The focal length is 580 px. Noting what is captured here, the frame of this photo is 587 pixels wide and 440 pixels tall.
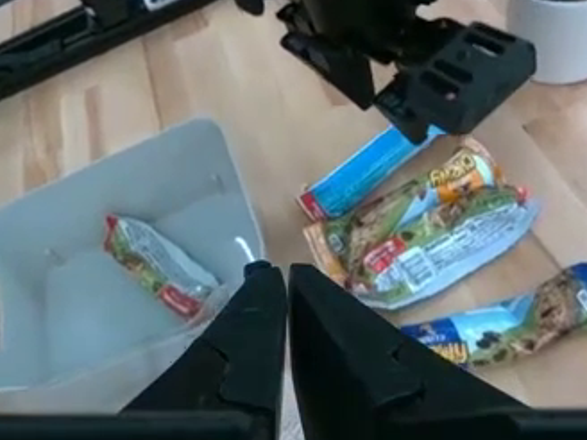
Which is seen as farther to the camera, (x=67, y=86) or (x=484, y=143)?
(x=67, y=86)

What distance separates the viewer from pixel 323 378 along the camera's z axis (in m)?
0.083

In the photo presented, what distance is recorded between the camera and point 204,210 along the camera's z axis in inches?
17.41

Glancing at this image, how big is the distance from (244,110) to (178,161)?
10.7 centimetres

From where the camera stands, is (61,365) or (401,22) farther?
(61,365)

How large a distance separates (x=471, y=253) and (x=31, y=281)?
0.315 m

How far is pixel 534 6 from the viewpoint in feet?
1.257

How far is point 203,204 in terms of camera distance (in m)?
0.445

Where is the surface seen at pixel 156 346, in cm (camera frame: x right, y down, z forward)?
(-8.0, 7.3, 33.7)

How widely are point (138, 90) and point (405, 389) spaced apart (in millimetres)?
528

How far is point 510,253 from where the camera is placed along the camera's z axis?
0.374 m

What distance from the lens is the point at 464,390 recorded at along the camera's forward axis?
0.214ft

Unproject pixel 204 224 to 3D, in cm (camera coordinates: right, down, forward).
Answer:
(-6.8, 0.3, 43.7)

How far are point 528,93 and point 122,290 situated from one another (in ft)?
1.078

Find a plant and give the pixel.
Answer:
(575, 0)

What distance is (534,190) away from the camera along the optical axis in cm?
39.2

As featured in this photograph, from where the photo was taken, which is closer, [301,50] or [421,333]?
[421,333]

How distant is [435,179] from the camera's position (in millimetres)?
383
